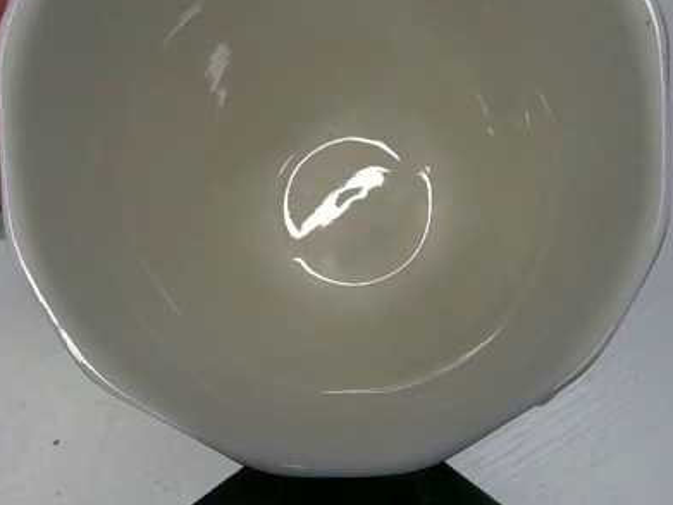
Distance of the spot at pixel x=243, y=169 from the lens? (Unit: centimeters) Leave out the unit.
12.3
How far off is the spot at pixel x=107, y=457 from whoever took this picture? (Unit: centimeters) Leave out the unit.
28.9
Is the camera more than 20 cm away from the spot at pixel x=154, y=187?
No.
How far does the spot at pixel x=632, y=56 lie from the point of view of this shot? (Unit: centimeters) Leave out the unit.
8.3
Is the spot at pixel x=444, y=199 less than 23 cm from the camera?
Yes.
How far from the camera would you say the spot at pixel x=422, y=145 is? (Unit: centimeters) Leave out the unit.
12.4
